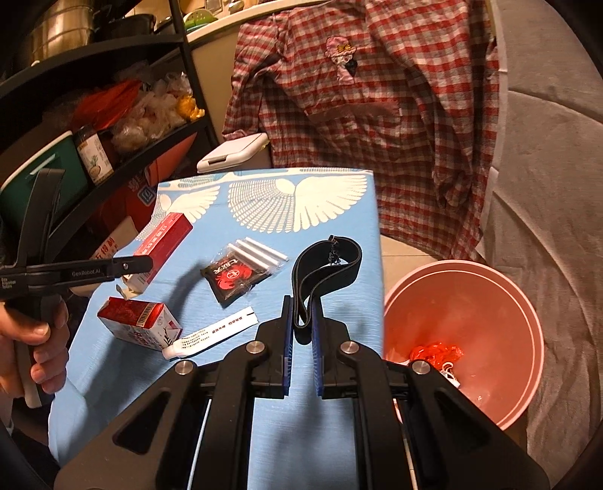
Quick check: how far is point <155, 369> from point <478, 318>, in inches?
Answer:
18.4 in
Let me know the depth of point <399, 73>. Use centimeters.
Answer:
39.1 cm
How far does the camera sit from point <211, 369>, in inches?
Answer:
2.8 in
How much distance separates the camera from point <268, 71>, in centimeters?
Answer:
56.0 cm
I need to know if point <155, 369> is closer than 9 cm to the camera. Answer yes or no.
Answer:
no
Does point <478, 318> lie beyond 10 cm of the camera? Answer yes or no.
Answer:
yes
